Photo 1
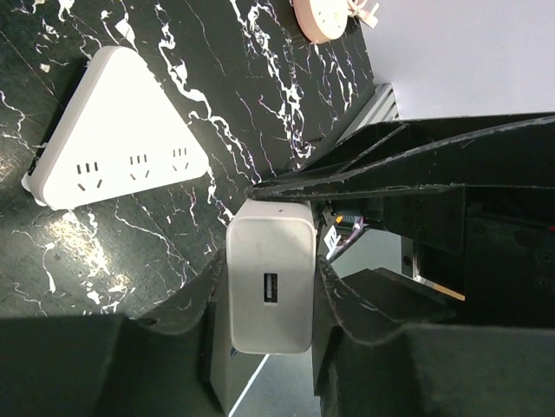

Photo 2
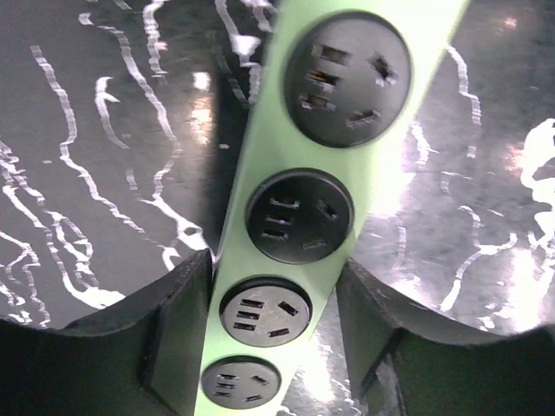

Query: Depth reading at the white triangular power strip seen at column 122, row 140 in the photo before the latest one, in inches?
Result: 10.8
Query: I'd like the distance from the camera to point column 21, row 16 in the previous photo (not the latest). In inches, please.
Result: 9.8
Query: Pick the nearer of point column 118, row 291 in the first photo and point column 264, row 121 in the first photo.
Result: point column 118, row 291 in the first photo
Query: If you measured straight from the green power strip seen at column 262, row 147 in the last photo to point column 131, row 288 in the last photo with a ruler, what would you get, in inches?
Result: 4.5
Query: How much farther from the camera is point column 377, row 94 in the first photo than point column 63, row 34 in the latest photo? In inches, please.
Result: 22.5
